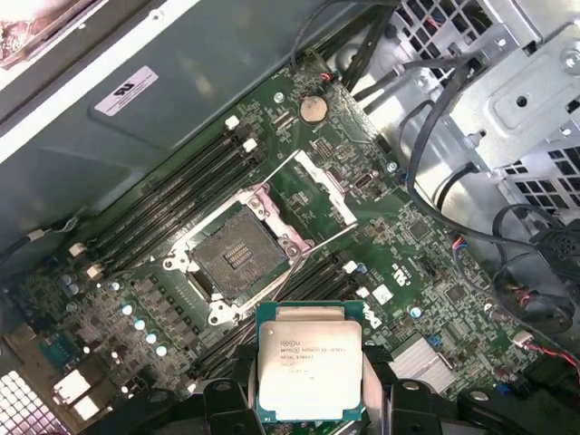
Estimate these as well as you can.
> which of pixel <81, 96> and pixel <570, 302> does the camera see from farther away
pixel <570, 302>
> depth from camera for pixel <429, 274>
28.2 cm
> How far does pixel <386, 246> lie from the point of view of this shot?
28.2 cm
